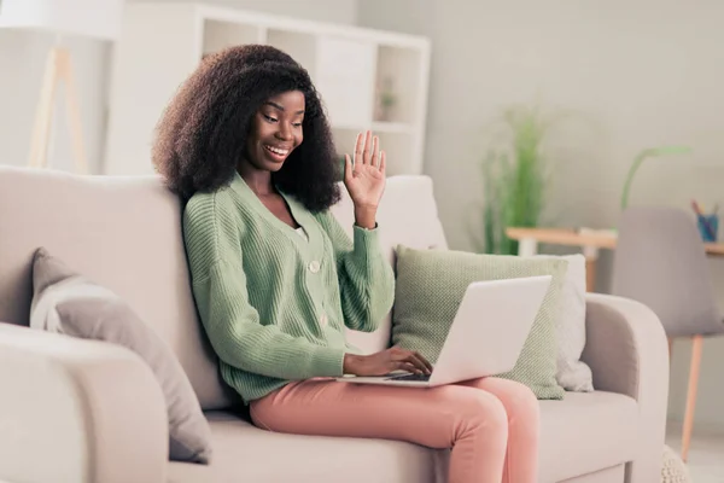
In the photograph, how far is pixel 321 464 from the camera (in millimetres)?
2205

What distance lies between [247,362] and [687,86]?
3318mm

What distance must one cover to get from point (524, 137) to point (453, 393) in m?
3.27

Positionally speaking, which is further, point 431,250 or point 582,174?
point 582,174

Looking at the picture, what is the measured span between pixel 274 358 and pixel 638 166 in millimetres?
3267

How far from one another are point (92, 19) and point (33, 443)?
2.39 metres

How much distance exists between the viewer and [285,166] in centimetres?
277

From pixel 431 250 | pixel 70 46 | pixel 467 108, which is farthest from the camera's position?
pixel 467 108

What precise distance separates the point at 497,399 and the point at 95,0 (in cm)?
223

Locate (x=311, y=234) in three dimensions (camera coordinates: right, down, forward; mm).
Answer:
(-104, -14, 2670)

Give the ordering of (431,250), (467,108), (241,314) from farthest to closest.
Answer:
(467,108) > (431,250) > (241,314)

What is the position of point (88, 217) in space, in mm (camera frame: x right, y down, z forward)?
(-503, -43, 2373)

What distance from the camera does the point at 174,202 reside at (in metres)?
2.55

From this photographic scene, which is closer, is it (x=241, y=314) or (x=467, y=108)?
(x=241, y=314)

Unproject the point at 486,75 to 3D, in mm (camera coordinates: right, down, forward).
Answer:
(567, -754, 5859)

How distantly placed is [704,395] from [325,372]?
10.3 feet

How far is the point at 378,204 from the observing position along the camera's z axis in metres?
2.92

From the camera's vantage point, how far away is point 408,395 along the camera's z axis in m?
2.41

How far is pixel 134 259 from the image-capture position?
242 centimetres

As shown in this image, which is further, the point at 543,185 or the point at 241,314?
the point at 543,185

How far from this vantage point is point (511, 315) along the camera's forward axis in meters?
2.44

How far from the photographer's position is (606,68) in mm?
5465

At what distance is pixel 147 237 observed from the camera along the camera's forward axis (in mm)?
2457
